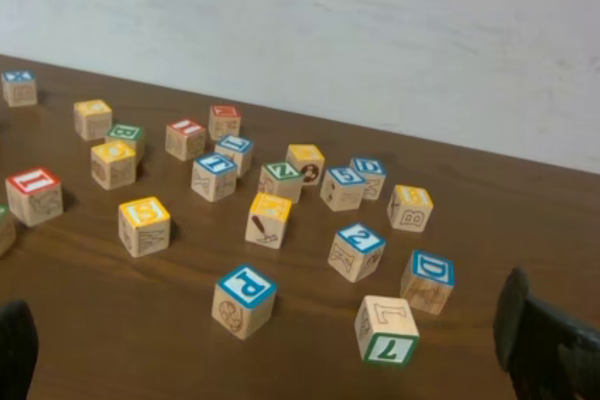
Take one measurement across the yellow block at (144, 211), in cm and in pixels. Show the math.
True span ≈ 2.9 cm
Edge pixels: (125, 216), (164, 207)
Span in pixels = √((164 − 125)² + (216 − 207)²) = 40 px
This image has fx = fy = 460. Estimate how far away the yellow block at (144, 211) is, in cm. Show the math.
Depth = focal length × true span / span in pixels = 460 × 2.9 / 40 = 33.4 cm
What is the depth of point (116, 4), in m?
0.59
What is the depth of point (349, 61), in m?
0.59
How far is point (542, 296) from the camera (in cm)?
38.6
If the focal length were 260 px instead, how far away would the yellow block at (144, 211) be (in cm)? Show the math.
Depth = focal length × true span / span in pixels = 260 × 2.9 / 40 = 18.9 cm
